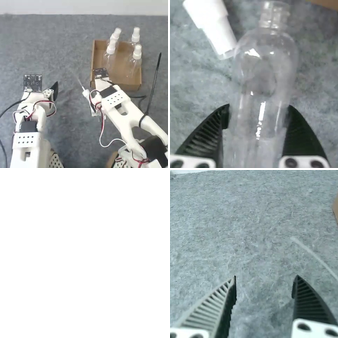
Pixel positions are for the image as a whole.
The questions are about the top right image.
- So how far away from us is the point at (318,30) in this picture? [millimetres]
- About 119mm.
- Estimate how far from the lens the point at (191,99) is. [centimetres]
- About 14.4cm.
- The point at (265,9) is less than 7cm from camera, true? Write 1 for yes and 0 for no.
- 0
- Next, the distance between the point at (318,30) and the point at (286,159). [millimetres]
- About 94mm.
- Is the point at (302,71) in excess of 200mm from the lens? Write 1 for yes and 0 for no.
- 0
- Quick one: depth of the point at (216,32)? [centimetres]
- About 10.9cm.
